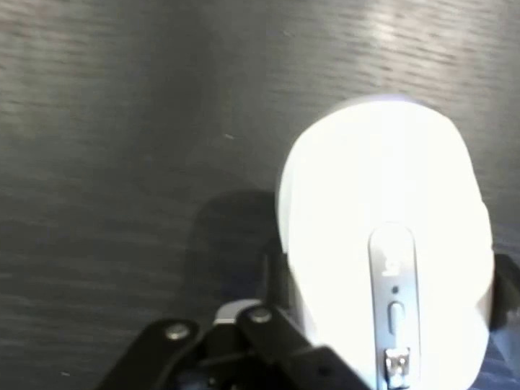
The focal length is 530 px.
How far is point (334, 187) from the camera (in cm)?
15.8
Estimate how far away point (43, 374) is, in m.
0.235
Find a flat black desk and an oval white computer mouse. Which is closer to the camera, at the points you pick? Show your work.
Flat black desk: at (44, 159), depth ≈ 22.8 cm
Oval white computer mouse: at (386, 242), depth ≈ 15.6 cm
Compare the depths: 15.6 < 22.8
Closer: oval white computer mouse
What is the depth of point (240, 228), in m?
0.241
